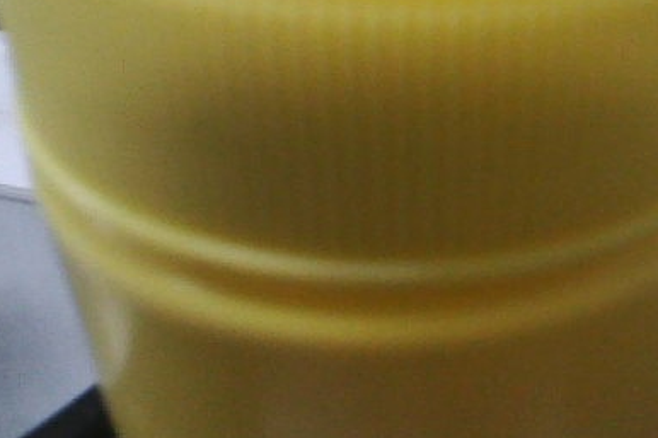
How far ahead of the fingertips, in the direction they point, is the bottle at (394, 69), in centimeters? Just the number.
2.7
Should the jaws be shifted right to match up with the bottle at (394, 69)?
no
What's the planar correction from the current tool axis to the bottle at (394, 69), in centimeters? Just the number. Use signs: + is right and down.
-1.1, -4.1
